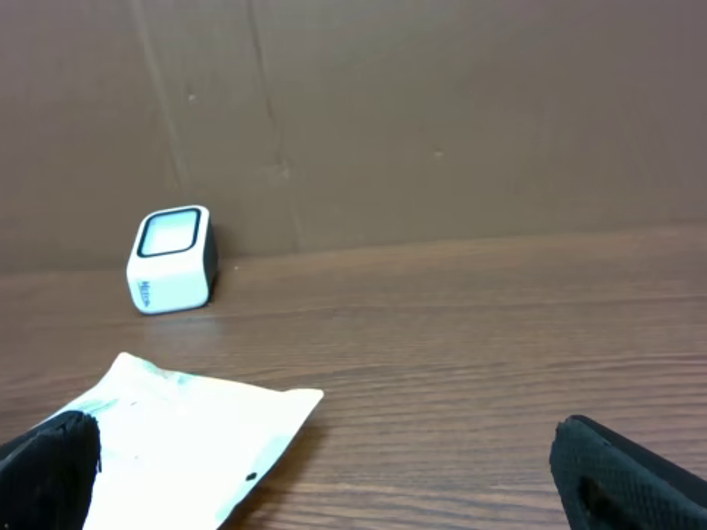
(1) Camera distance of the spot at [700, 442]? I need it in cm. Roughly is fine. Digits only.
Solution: 30
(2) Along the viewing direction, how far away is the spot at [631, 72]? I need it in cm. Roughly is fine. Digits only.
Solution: 51
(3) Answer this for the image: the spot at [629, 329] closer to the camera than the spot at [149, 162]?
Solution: yes
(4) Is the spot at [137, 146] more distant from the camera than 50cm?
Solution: yes
